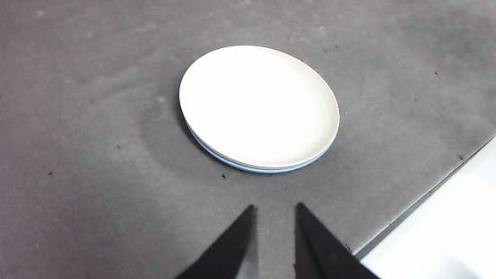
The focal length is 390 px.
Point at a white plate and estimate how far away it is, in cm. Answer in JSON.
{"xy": [257, 106], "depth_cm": 50.8}
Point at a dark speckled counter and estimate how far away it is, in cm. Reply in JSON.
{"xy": [99, 45], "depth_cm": 53.6}
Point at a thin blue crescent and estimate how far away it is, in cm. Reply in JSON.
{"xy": [221, 159], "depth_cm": 45.4}
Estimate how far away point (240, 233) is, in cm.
10.0
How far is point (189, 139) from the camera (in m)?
0.471
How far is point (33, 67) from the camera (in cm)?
49.4
